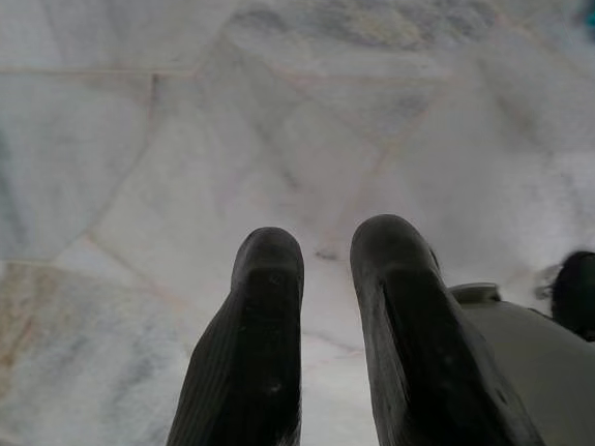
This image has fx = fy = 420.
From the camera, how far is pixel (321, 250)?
Roughly 63.1 centimeters.
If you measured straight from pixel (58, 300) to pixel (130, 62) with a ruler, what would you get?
I get 39.9 centimeters.
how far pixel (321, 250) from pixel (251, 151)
About 18.3 centimeters apart.
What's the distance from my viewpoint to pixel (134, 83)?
Roughly 65.0 centimeters from the viewpoint.
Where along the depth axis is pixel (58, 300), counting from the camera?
Maybe 67.8 centimeters.
